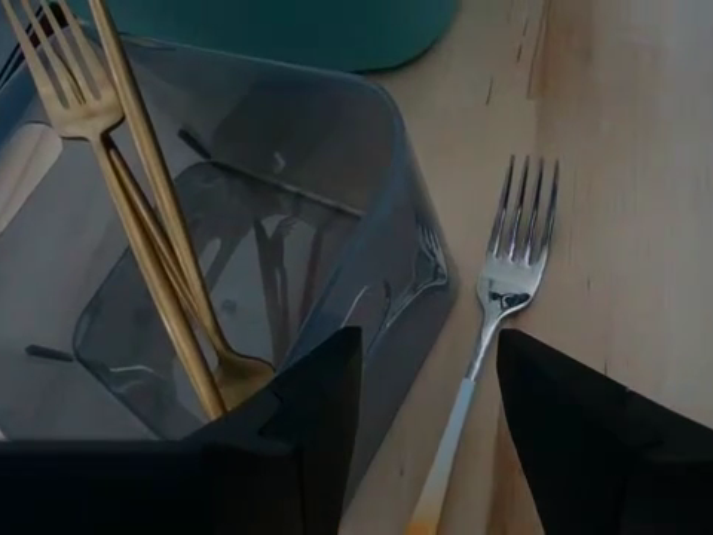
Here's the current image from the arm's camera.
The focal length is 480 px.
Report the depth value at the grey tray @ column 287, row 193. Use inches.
That's 8.9 inches.
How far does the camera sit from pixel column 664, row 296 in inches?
About 5.6 inches.
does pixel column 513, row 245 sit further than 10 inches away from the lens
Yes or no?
No
